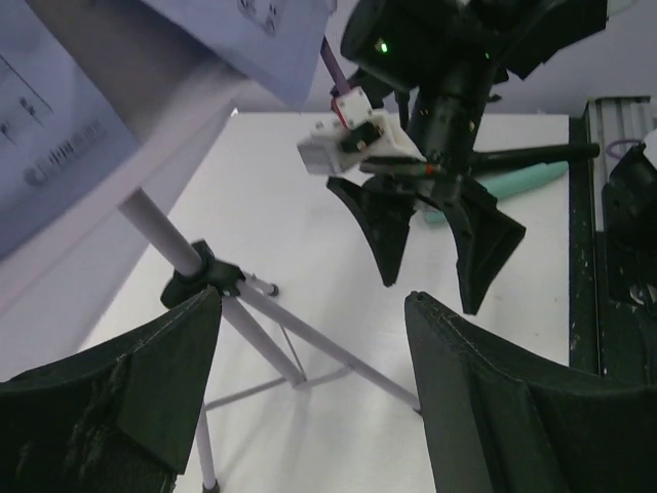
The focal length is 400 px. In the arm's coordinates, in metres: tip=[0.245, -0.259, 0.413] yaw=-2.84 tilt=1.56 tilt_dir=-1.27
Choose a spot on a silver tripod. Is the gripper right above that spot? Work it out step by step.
Silver tripod: pixel (140, 211)
Going straight down, the gripper lands at: (406, 482)
Error right in the picture ≈ -0.120 m
Error up in the picture ≈ 0.096 m
Picture right, in the arm's axes = (cos(yaw), sin(yaw)) = (cos(-2.84), sin(-2.84)) = (-0.955, -0.297)
Picture up, in the arm's axes = (-sin(yaw), cos(yaw)) = (0.297, -0.955)
Move = error right × picture right + error up × picture up = -0.120 × (-0.955, -0.297) + 0.096 × (0.297, -0.955) = (0.143, -0.056) m
Goal = tip + move = (0.245, -0.259) + (0.143, -0.056) = (0.388, -0.315) m
Length of the move = √(0.143² + (-0.056)²) = 0.154 m
Lined up (within 0.02 m)? 0.154 ≥ 0.02, so no
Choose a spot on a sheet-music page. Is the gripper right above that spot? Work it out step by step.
Sheet-music page: pixel (65, 139)
Going straight down, the gripper lands at: (406, 482)
Error right in the picture ≈ -0.083 m
Error up in the picture ≈ 0.048 m
Picture right, in the arm's axes = (cos(yaw), sin(yaw)) = (cos(-2.84), sin(-2.84)) = (-0.955, -0.297)
Picture up, in the arm's axes = (-sin(yaw), cos(yaw)) = (0.297, -0.955)
Move = error right × picture right + error up × picture up = -0.083 × (-0.955, -0.297) + 0.048 × (0.297, -0.955) = (0.094, -0.021) m
Goal = tip + move = (0.245, -0.259) + (0.094, -0.021) = (0.339, -0.280) m
Length of the move = √(0.094² + (-0.021)²) = 0.096 m
Lined up (within 0.02 m)? 0.096 ≥ 0.02, so no
